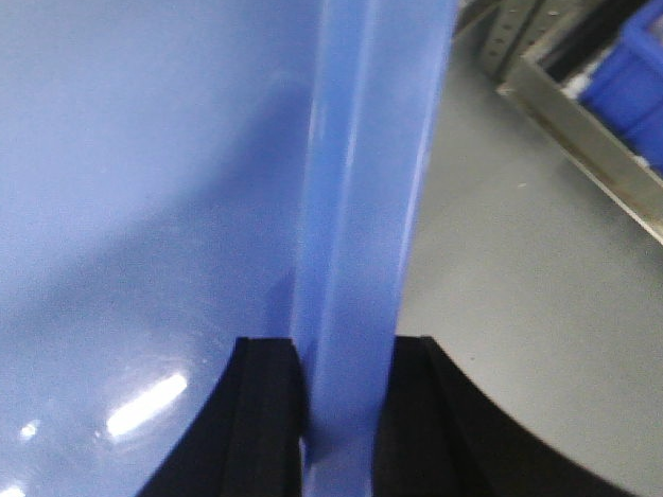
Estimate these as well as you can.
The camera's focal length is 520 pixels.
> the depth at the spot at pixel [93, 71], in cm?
16.1 centimetres from the camera.
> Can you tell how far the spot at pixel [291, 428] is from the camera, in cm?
Looks like 8.5 centimetres.
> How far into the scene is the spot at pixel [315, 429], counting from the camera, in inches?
The camera is 4.0 inches from the spot at pixel [315, 429].
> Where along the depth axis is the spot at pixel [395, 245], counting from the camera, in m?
Maybe 0.094 metres.
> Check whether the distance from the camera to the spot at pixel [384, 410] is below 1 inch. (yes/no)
No.
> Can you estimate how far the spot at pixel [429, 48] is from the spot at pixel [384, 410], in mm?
They're about 61 millimetres apart.
